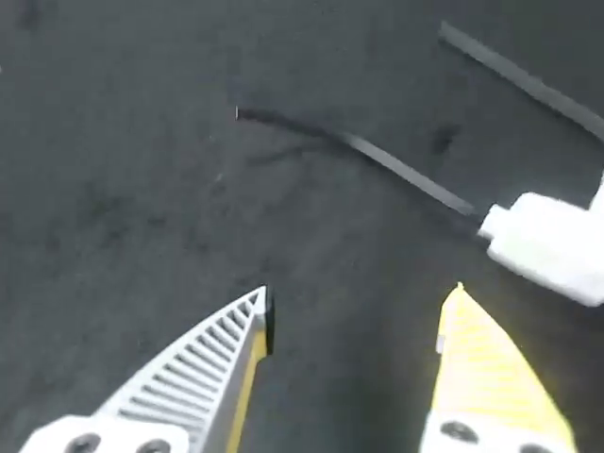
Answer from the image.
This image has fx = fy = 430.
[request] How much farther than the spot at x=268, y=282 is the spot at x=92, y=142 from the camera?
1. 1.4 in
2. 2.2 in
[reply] 1
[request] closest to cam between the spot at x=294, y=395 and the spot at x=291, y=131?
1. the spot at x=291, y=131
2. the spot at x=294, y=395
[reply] 2
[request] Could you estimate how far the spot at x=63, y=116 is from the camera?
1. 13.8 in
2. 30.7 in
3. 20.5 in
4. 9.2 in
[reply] 4
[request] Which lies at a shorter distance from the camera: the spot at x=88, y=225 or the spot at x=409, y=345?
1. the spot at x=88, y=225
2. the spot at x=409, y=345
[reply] 2
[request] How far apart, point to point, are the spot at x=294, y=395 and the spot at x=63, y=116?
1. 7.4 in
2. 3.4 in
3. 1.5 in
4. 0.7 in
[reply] 1
